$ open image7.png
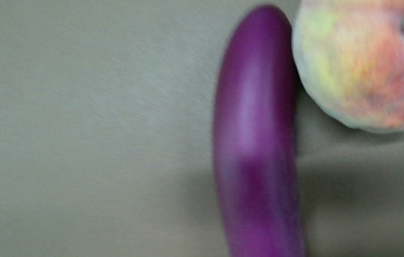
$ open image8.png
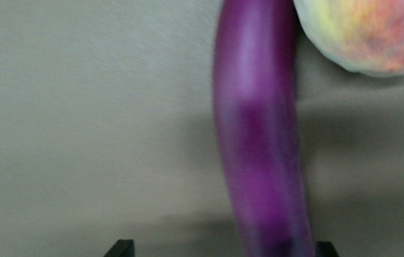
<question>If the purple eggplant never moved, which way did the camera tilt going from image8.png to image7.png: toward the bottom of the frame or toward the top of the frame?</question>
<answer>toward the top of the frame</answer>
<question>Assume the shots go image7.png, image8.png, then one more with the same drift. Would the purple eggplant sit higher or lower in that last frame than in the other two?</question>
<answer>higher</answer>
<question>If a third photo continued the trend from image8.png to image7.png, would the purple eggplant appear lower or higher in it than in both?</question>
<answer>lower</answer>
